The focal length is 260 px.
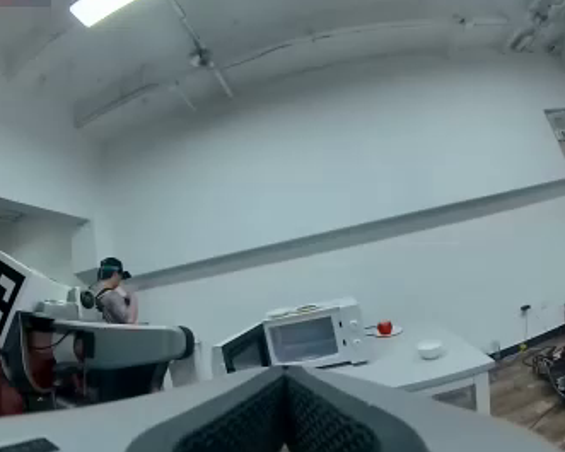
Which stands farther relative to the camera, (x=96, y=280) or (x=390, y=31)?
(x=96, y=280)

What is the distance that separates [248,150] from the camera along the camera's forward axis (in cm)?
234.5

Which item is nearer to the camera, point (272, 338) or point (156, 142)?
point (272, 338)

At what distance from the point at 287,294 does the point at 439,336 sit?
1.378m

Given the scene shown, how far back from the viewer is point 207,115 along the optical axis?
2505 millimetres

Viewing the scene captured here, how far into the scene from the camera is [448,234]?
202.0 centimetres

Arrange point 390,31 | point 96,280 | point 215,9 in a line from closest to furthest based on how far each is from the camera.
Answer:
point 215,9, point 390,31, point 96,280

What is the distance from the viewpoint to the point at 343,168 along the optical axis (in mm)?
2148

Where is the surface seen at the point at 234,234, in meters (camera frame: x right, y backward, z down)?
(-0.419, -2.238, 0.072)

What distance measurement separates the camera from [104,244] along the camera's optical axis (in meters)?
2.421

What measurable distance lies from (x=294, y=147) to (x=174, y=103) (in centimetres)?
137.0

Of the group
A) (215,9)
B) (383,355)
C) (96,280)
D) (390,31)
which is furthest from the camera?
(96,280)

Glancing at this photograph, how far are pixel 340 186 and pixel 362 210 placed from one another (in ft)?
0.898

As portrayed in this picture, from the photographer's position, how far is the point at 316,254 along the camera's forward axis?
2.207 m

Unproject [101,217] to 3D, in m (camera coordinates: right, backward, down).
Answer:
(-1.957, -2.491, -0.117)

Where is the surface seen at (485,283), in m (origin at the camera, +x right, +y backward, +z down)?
(1.797, -1.884, 0.489)

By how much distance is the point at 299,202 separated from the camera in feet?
7.129

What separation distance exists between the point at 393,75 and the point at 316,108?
83.5cm

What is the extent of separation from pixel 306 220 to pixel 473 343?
1862 millimetres

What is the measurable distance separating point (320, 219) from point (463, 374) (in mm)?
1591

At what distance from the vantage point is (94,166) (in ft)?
8.329

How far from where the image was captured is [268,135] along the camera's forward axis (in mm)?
2333

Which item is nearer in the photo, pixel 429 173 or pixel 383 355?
pixel 383 355
